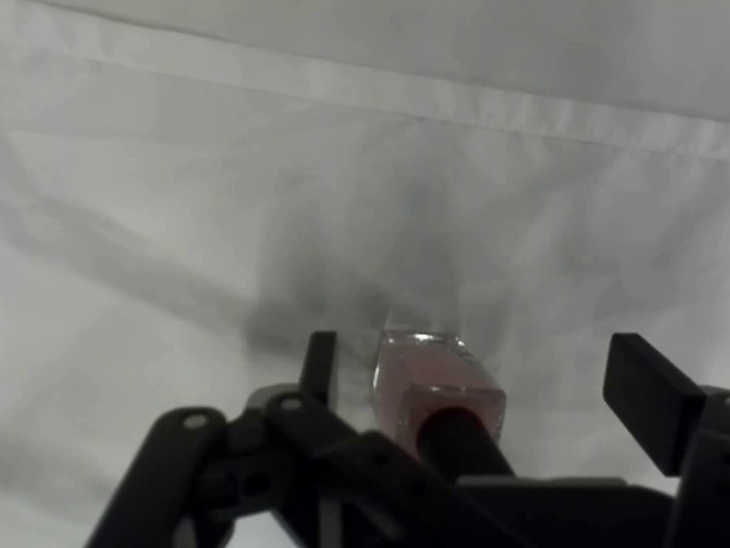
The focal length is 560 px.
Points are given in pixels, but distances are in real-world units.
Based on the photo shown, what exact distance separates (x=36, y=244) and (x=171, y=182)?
4.3cm

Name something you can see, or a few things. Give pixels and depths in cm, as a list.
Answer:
- black cap [459,445]: 12.5 cm

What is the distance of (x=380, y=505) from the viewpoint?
8.2 centimetres

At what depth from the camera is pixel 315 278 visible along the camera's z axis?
6.85 inches

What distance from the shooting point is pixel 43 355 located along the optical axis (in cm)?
17.0

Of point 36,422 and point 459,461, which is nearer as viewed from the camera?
point 459,461

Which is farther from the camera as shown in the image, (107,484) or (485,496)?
(107,484)

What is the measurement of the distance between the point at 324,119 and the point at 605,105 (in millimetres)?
86

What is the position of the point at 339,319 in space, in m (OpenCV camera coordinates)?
(-0.008, 0.015, 0.178)

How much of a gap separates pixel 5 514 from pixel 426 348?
14.7cm

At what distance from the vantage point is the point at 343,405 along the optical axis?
187 mm

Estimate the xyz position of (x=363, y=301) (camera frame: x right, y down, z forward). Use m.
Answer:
(-0.001, 0.009, 0.178)

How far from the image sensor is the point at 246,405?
0.176m

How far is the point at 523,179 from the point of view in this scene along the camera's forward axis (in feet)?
0.570

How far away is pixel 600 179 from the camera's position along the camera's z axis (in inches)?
6.96

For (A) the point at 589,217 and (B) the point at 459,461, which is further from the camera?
(A) the point at 589,217

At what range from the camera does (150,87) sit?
0.154 meters

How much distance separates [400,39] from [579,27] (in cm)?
5.3
